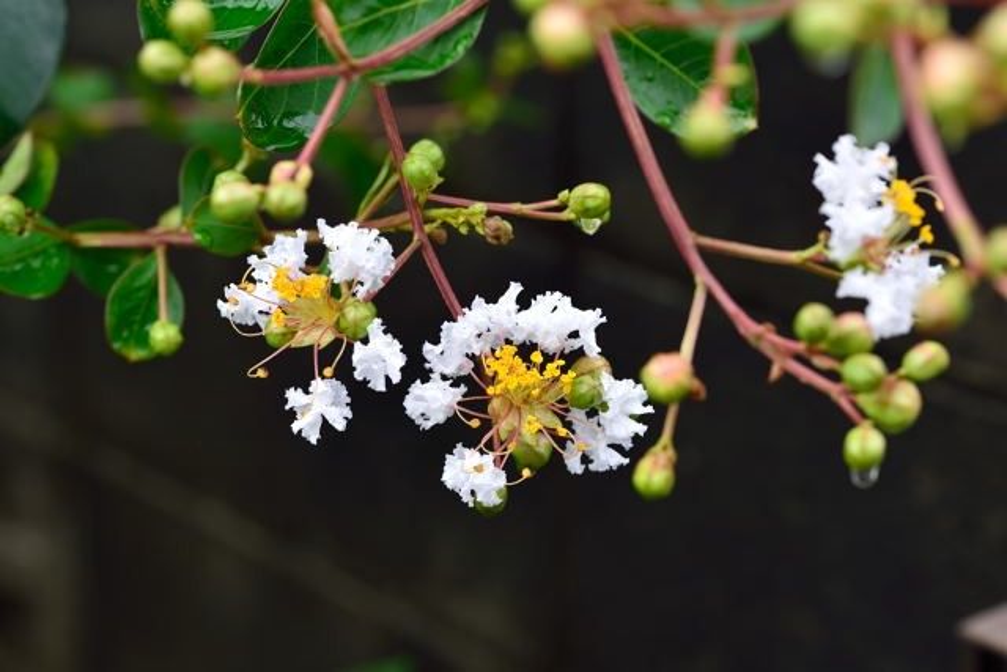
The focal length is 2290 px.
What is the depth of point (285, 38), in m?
0.33
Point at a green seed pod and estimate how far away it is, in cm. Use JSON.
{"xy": [892, 405], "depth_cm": 29.8}
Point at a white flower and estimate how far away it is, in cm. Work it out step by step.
Position in the image: (891, 290)
Edge pixels: (866, 310), (929, 262)
Span in pixels = sqrt((929 - 866)^2 + (310 - 262)^2) = 79 px
Real span ≈ 1.0 cm
Distance = focal length * real span / span in pixels = 2290 * 1.0 / 79 = 29.0 cm
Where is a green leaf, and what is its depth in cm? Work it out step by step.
Position in the image: (680, 76)
Edge pixels: (616, 49), (754, 107)
Span in pixels = sqrt((754 - 616)^2 + (107 - 49)^2) = 150 px
Real span ≈ 2.2 cm
Distance = focal length * real span / span in pixels = 2290 * 2.2 / 150 = 33.6 cm
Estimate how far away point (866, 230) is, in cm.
29.5
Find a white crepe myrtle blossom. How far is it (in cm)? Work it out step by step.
Position in the image: (527, 391)
Edge pixels: (417, 381), (647, 413)
Span in pixels = sqrt((647 - 417)^2 + (413 - 381)^2) = 232 px
Real span ≈ 3.3 cm
Distance = focal length * real span / span in pixels = 2290 * 3.3 / 232 = 32.6 cm
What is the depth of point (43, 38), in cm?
37.9
